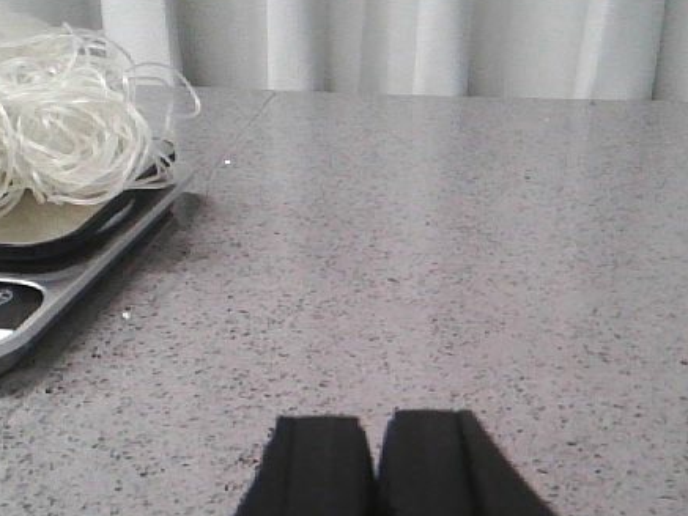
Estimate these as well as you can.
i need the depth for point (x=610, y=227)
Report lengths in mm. Approx. 416 millimeters
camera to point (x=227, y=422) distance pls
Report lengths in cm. Approx. 26.2 centimeters
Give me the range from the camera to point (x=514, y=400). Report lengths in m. Approx. 0.274 meters
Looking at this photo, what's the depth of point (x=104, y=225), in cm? Approx. 33.9 centimeters
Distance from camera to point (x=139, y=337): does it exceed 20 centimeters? Yes
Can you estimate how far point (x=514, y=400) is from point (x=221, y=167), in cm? Approx. 29.0 centimeters
